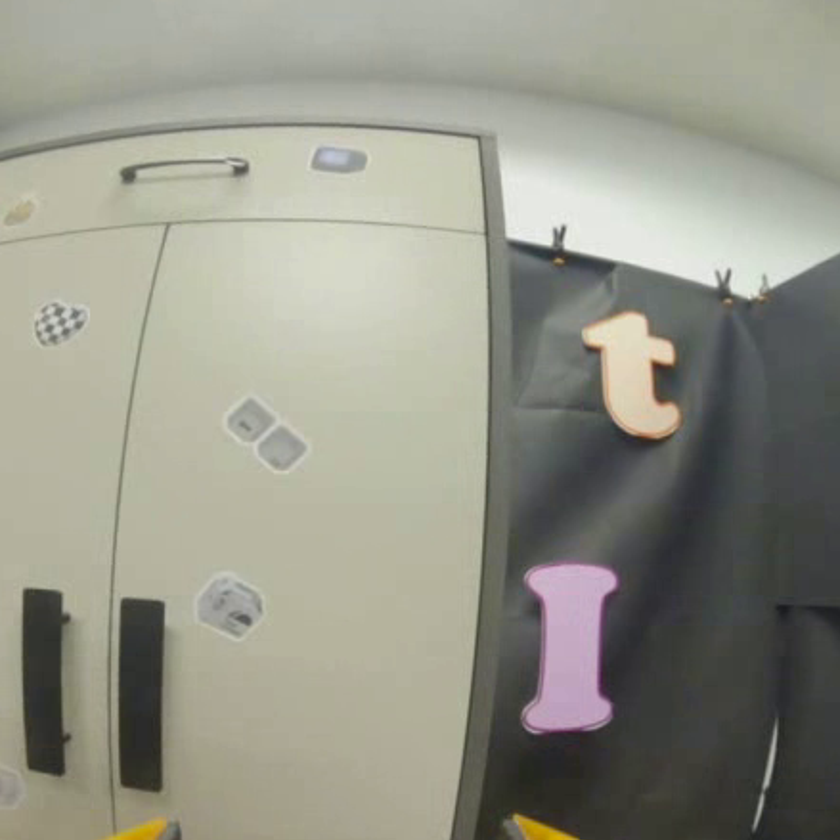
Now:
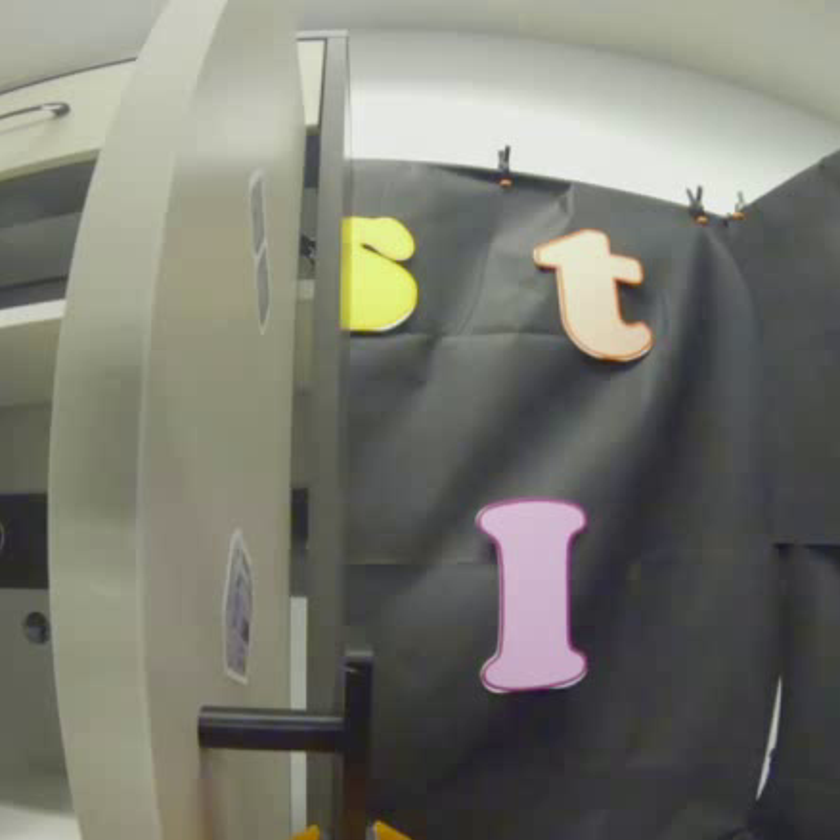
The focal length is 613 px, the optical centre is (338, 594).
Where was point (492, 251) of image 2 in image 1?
[545, 329]
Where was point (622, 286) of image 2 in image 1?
[657, 366]
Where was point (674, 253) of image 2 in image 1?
[702, 334]
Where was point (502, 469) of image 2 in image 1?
[546, 535]
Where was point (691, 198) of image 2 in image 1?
[720, 280]
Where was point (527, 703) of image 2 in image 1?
[556, 743]
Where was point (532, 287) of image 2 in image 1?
[580, 366]
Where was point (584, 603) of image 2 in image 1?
[612, 656]
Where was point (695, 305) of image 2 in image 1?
[718, 385]
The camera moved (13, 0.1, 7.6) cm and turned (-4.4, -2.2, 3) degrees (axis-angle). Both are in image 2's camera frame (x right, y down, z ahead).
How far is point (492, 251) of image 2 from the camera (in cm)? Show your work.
Same point in image 1: (545, 329)
Lens distortion: too large to triangulate
Depth: about 84.9 cm
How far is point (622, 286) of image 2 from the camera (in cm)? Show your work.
Same point in image 1: (657, 366)
Lens distortion: too large to triangulate
Depth: about 83.7 cm
